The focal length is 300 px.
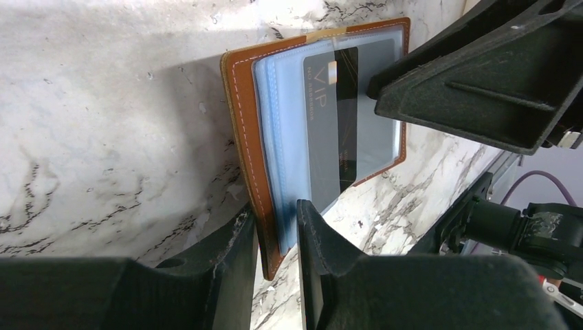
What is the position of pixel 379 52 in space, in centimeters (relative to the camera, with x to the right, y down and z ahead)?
(5.1, -7.0, 18.0)

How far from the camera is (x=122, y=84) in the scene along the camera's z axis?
0.339ft

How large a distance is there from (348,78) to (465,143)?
0.29m

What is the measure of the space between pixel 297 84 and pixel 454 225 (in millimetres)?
375

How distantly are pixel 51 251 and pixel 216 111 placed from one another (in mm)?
79

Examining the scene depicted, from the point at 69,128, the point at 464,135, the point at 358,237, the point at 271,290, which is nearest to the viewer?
the point at 69,128

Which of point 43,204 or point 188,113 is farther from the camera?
point 188,113

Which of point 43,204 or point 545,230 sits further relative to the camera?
point 545,230

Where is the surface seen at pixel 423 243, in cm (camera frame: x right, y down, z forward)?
(16.0, 9.3, 36.6)

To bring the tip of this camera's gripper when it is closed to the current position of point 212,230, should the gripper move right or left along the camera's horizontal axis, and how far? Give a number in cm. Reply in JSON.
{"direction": "left", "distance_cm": 3.3}

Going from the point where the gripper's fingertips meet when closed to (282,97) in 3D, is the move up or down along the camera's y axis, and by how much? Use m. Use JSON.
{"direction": "up", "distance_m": 0.048}

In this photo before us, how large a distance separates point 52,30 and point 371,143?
0.17 m

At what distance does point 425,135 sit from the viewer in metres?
0.29

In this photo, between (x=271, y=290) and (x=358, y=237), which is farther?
(x=358, y=237)

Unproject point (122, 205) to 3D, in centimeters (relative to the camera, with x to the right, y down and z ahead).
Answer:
(-6.6, 1.4, 11.4)

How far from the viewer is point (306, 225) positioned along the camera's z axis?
107 mm

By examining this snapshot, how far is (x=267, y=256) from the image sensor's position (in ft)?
0.45

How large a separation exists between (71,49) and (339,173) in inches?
5.25

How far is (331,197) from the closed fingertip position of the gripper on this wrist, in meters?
0.04

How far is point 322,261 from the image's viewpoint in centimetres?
7.4

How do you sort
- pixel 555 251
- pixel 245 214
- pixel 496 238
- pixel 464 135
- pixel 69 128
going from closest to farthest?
pixel 69 128, pixel 245 214, pixel 464 135, pixel 555 251, pixel 496 238

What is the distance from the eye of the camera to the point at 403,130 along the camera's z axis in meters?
0.23

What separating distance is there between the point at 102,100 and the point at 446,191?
38.1 centimetres

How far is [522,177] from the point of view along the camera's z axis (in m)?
0.64

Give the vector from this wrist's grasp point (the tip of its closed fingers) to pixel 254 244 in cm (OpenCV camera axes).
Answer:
(-1.0, 1.3, -2.3)

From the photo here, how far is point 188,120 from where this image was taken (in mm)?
123

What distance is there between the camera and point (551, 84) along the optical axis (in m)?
0.14
